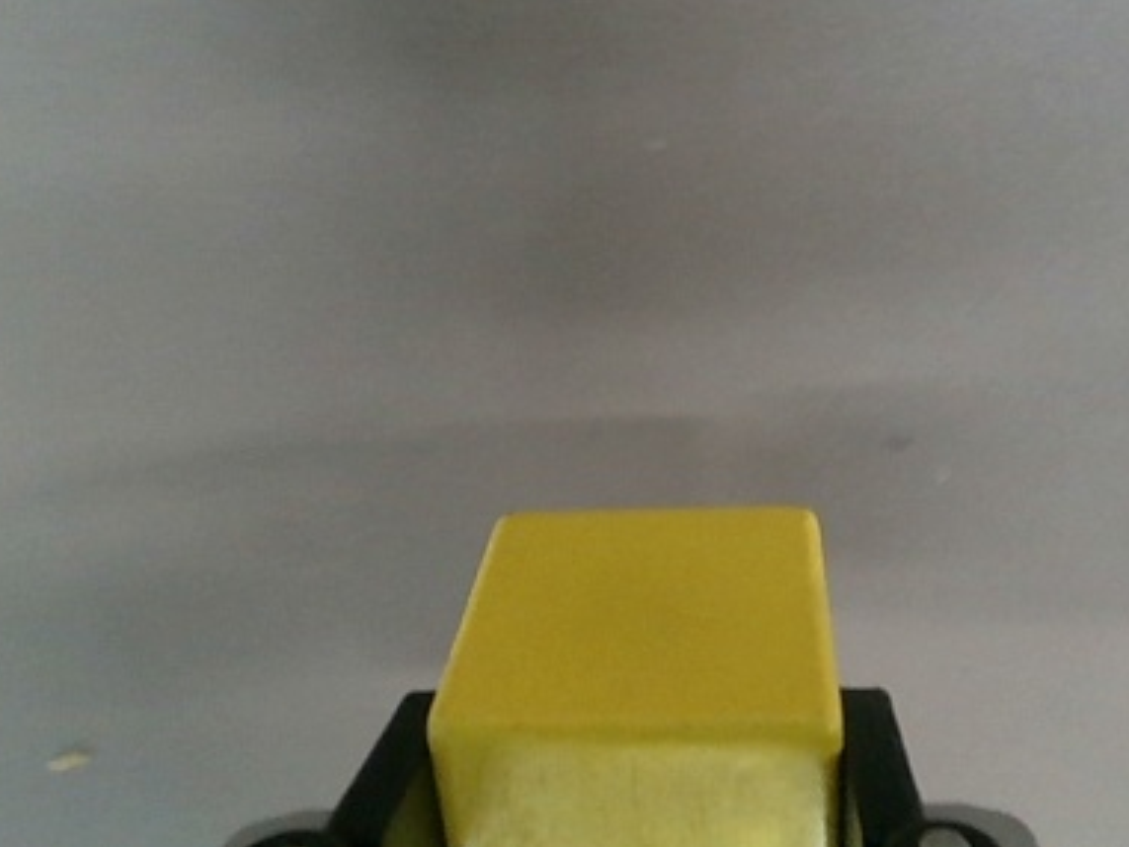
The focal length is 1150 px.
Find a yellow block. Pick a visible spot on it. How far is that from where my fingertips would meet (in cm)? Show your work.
Where the fingertips would meet: pixel (646, 744), depth ≈ 16.4 cm
Yellow block: pixel (638, 694), depth ≈ 13.4 cm
Ahead = object depth - fingertip depth = 13.4 - 16.4 = -3.0 cm
Right of the fingertips ≈ 0.1 cm
Down from the fingertips ≈ -1.7 cm
Distance = √(ahead² + right² + down²) = √((-3.0)² + 0.1² + (-1.7)²) = 3.4 cm
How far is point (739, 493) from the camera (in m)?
0.23
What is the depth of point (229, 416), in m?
0.23
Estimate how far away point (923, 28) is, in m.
0.19
